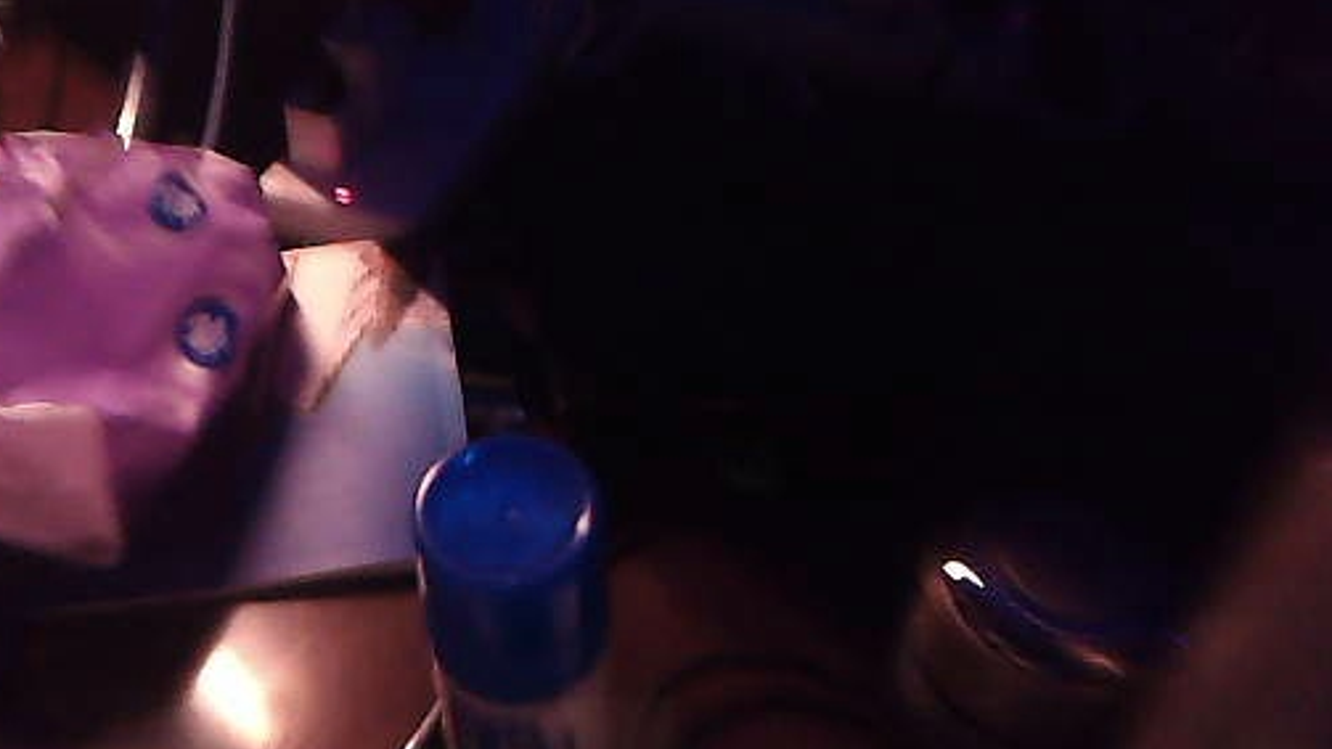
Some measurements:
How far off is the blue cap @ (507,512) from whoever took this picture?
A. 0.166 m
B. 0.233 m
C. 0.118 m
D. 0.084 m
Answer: B
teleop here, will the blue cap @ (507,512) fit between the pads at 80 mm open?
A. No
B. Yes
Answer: B
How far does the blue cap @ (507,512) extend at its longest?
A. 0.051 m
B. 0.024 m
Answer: A
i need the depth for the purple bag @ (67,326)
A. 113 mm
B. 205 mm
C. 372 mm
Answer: C
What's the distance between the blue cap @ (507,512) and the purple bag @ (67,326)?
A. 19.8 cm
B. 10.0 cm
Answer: A
